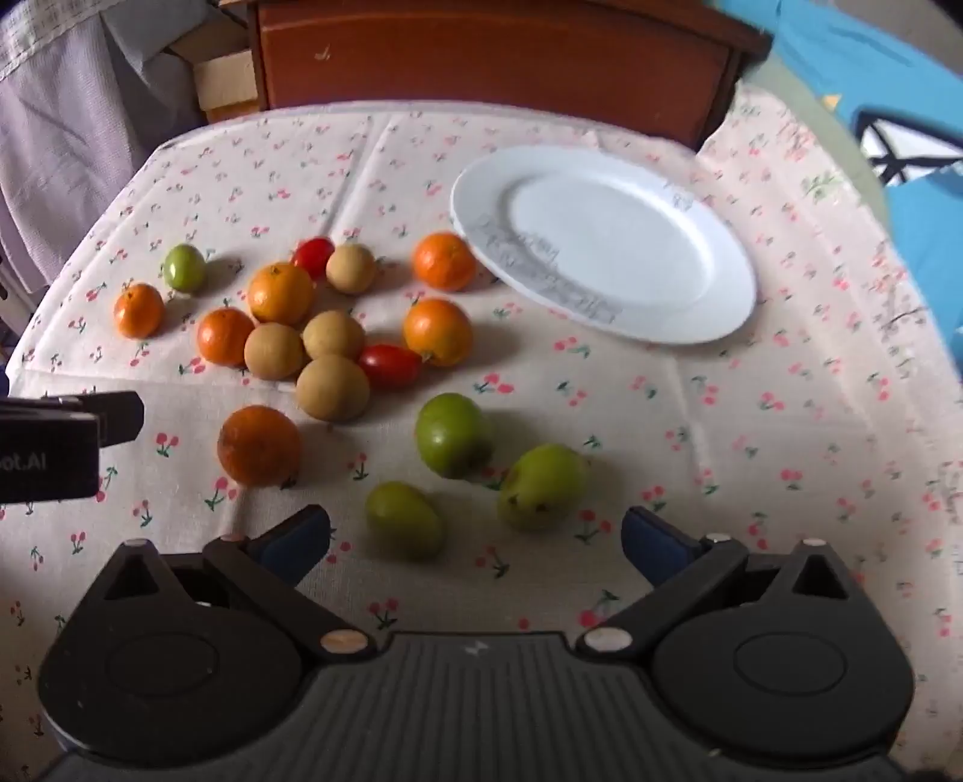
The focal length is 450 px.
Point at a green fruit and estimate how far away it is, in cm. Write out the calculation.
Location: (452, 430)
Edge pixels: (431, 399), (472, 471)
Apparent span = sqrt((472 - 431)^2 + (471 - 399)^2) = 83 px
Physical span: about 3.1 cm
Depth = focal length * physical span / apparent span = 450 * 3.1 / 83 = 16.8 cm
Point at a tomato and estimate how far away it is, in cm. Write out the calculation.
Location: (392, 367)
Edge pixels: (390, 344), (390, 389)
Apparent span = 389 - 344 = 45 px
Physical span: about 2.0 cm
Depth = focal length * physical span / apparent span = 450 * 2.0 / 45 = 20.0 cm
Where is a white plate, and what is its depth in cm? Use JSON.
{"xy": [587, 231], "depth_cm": 26.6}
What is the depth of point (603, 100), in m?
0.339
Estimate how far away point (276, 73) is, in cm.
30.2
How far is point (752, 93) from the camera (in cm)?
26.9
